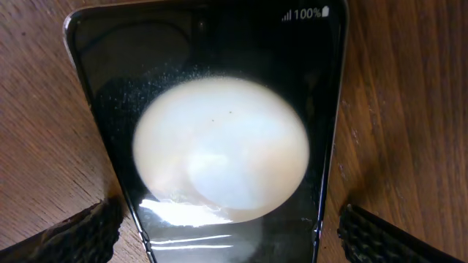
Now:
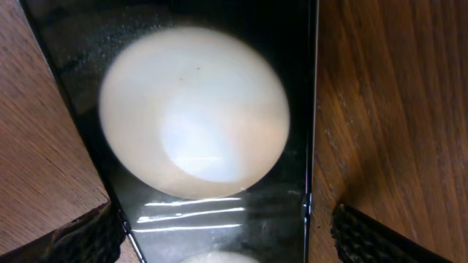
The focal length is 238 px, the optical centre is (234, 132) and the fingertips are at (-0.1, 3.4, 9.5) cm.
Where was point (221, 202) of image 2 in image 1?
[238, 225]
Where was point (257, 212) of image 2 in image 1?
[270, 235]
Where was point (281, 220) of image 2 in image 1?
[292, 243]
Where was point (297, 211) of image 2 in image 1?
[308, 236]
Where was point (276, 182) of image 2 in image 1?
[290, 209]
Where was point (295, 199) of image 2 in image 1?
[307, 225]
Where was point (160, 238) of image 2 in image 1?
[178, 257]
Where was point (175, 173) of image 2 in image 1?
[198, 198]
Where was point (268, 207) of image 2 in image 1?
[281, 232]
